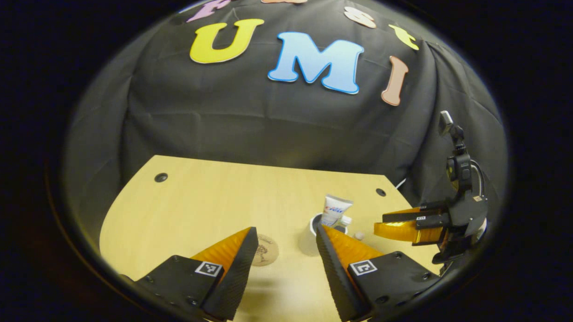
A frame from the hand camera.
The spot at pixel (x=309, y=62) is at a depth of 55.2 cm.
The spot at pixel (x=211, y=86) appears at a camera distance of 57.4 cm.
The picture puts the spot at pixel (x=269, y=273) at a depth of 24.9 cm.
